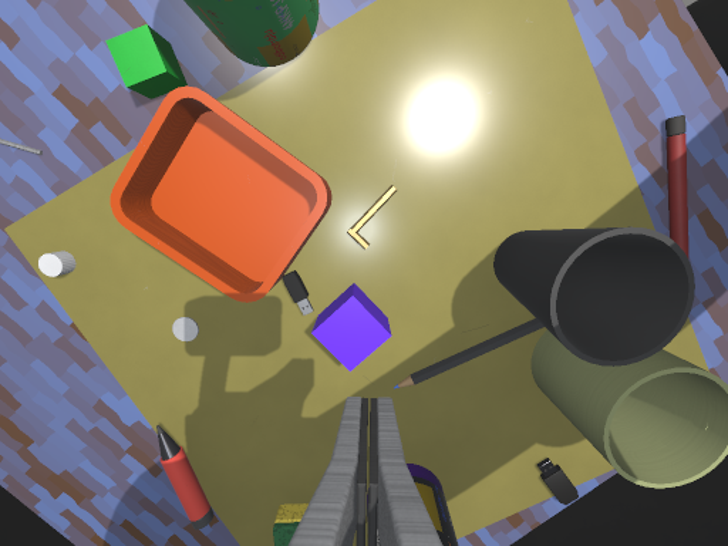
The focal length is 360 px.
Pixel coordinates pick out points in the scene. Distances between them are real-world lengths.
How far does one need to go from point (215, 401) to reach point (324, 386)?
9.4 cm

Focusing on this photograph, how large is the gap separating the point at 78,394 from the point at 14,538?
1.50m

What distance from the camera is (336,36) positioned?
0.820 feet

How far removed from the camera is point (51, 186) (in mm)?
269

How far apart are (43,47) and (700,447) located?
50.6cm

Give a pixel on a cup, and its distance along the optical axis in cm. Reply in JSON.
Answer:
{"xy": [600, 289], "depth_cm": 23.2}

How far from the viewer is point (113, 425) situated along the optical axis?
1.014 ft

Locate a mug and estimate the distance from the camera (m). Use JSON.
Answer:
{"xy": [650, 421], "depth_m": 0.257}

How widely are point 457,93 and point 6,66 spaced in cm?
31.7

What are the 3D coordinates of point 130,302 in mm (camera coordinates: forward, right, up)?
(287, -186, -23)

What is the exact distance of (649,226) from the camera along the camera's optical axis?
277 millimetres

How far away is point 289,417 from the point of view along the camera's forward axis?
0.31 metres

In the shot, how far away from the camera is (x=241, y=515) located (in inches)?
12.90

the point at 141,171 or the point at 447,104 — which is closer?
the point at 141,171

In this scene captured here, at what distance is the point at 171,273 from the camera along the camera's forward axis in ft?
0.93

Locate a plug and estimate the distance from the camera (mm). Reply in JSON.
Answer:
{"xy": [297, 292], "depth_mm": 275}

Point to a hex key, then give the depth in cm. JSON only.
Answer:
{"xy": [368, 216], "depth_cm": 26.9}

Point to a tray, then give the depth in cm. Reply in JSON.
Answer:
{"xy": [219, 195], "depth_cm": 26.8}

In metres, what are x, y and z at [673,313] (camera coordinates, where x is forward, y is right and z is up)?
(0.184, 0.157, -0.021)

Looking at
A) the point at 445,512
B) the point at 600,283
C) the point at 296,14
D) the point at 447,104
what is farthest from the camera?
the point at 445,512

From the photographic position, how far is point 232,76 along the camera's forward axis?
0.26 m

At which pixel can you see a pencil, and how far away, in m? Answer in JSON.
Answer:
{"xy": [471, 353], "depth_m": 0.287}

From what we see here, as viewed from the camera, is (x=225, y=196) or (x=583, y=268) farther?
(x=225, y=196)
